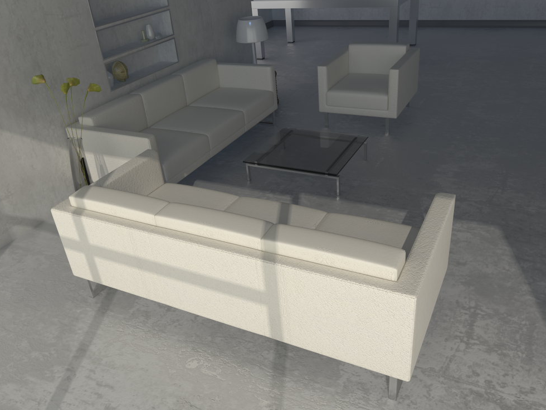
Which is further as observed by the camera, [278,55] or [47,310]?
[278,55]

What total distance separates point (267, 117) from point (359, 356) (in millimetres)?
3544

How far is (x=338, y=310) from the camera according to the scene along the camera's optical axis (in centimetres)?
195

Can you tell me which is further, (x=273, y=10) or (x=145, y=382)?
(x=273, y=10)

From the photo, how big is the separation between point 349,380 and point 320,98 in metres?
3.05

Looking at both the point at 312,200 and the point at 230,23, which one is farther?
the point at 230,23

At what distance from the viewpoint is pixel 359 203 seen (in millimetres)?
3500

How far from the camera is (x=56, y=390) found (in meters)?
2.27

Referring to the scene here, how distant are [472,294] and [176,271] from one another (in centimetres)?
153

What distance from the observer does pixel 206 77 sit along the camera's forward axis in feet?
15.7

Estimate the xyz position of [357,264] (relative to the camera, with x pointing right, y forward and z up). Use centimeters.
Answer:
(32, 188, -22)

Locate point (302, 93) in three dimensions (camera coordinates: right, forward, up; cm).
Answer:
(35, 578, 130)

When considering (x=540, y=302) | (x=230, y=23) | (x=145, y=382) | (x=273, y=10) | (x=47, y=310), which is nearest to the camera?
(x=145, y=382)

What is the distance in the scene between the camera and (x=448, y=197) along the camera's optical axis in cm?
232

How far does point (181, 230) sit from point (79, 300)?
0.99 metres

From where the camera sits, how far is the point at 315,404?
2.10 m

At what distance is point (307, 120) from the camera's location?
5006 mm

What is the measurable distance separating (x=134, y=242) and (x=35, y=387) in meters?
0.81

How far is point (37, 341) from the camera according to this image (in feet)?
8.40

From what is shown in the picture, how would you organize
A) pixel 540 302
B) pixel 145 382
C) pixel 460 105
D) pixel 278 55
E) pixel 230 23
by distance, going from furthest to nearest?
pixel 278 55 → pixel 230 23 → pixel 460 105 → pixel 540 302 → pixel 145 382

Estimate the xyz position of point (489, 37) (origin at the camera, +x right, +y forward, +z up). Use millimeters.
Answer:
(3221, 7379, 2496)

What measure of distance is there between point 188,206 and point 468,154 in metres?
2.66

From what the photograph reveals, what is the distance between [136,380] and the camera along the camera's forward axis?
2.29 m
